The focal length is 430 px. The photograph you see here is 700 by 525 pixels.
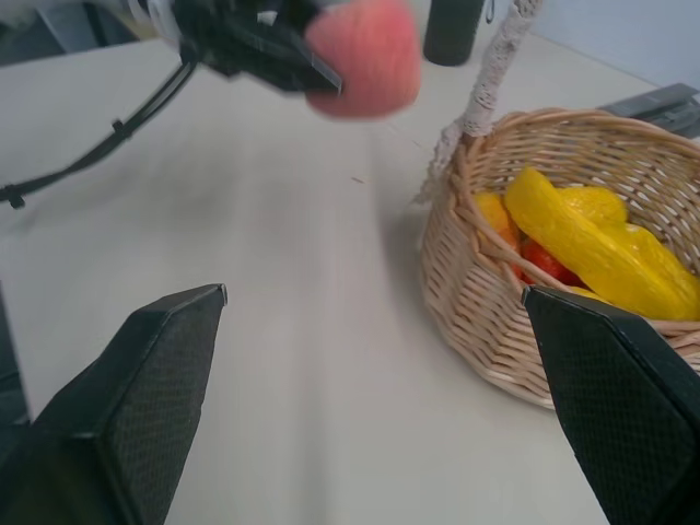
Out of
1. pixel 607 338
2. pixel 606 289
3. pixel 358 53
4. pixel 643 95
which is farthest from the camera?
pixel 643 95

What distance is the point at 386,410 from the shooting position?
0.27 metres

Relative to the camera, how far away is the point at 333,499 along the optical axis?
0.761ft

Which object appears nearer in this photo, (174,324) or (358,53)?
(174,324)

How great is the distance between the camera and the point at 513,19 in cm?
20.8

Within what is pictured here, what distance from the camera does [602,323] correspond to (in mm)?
73

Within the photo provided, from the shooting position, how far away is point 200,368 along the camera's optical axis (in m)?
0.09

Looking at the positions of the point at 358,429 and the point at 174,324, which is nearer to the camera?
the point at 174,324

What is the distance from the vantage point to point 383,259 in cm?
33.6

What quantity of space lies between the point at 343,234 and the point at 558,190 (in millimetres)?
161

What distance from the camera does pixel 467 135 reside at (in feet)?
0.85

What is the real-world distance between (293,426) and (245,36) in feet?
0.69

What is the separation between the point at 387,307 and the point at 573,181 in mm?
179

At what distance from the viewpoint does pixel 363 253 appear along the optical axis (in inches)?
13.42

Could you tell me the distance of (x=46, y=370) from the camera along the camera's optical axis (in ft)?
0.89

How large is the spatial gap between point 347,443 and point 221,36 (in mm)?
224

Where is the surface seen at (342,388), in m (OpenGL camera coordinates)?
(-0.001, -0.080, -0.273)

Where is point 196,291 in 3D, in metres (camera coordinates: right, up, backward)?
(-0.035, -0.007, -0.101)

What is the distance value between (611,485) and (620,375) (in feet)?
0.06

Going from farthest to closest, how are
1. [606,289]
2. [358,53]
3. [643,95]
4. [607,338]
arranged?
[643,95] → [606,289] → [358,53] → [607,338]

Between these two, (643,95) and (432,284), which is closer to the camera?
(432,284)

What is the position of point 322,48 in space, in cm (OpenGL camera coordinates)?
(-1.0, 9.7, -19.5)

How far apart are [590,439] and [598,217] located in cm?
25.8
